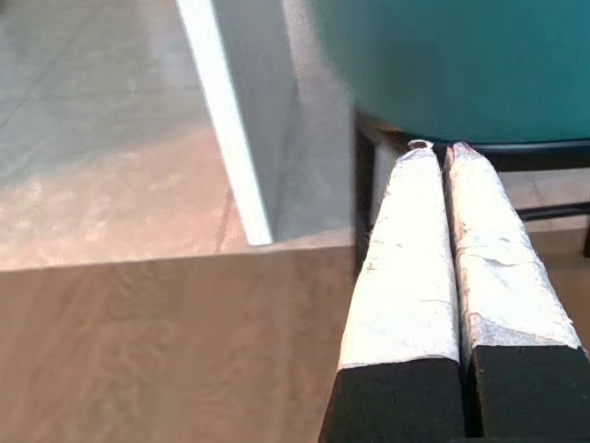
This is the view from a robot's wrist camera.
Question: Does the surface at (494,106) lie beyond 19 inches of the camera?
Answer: no

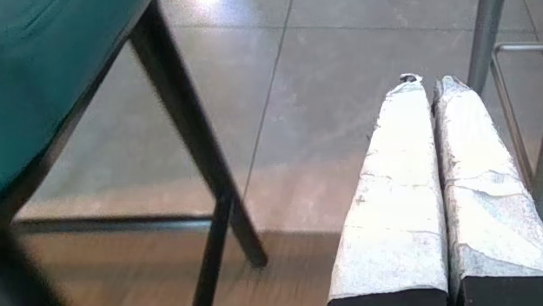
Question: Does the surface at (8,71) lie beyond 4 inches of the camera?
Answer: yes

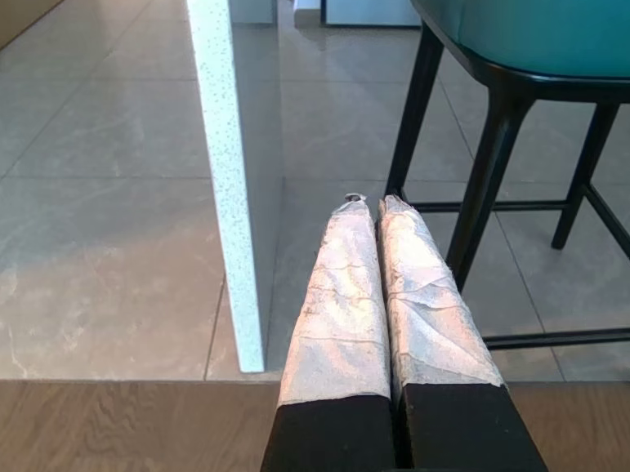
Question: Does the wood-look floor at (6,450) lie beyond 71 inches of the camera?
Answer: no

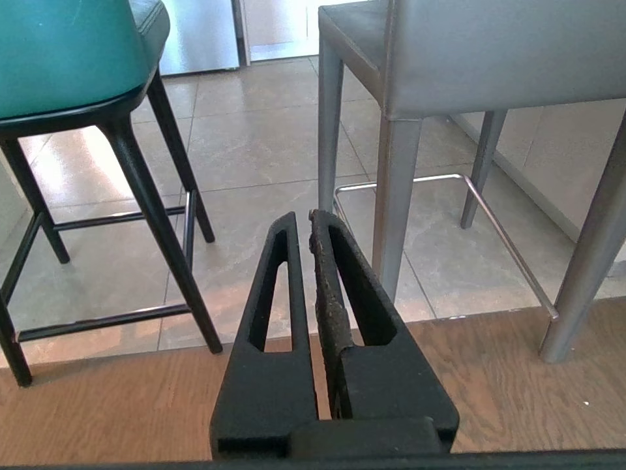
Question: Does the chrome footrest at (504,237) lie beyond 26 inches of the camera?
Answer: yes

